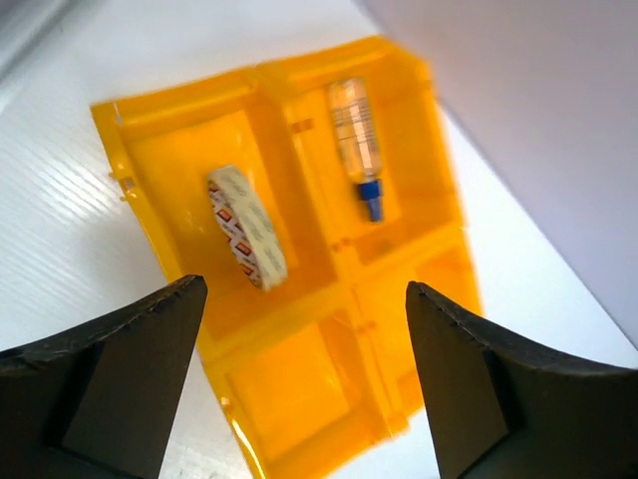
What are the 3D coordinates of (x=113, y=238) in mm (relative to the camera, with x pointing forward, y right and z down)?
(293, -155, -4)

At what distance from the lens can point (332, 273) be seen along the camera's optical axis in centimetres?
29.4

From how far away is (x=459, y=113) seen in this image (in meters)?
0.41

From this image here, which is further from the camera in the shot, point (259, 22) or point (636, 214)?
point (636, 214)

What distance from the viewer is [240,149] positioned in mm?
324

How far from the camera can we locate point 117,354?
0.288ft

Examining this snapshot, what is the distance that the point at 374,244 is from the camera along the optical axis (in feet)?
1.22

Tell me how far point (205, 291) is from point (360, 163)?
0.748ft

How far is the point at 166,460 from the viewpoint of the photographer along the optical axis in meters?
0.33

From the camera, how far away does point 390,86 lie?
1.115ft

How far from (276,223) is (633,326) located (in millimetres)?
570

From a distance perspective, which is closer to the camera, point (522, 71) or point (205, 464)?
point (522, 71)

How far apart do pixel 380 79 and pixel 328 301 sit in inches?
7.96

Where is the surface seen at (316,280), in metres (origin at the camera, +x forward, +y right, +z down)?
(0.312, -0.002, 0.030)

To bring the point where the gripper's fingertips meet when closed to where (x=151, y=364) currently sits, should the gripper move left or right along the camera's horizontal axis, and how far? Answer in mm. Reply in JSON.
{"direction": "left", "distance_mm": 39}

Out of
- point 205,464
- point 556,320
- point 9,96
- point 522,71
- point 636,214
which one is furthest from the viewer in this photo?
point 556,320

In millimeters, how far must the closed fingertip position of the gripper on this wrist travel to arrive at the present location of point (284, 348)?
228

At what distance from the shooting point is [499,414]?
72 mm

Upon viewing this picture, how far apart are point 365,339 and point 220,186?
0.16 meters

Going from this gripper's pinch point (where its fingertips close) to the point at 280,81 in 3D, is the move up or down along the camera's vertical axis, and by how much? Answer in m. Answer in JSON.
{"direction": "up", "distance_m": 0.133}

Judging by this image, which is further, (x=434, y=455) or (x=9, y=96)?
(x=434, y=455)

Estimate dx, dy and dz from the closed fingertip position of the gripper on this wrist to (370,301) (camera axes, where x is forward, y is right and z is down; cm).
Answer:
(15.5, 4.6, 2.9)

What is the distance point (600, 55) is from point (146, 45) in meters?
0.33

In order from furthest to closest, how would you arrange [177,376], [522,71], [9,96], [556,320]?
[556,320]
[522,71]
[9,96]
[177,376]

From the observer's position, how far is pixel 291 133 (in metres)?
0.27

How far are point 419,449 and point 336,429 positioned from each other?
0.13 metres

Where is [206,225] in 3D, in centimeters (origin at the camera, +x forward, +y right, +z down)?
(31.8, -9.1, -1.5)
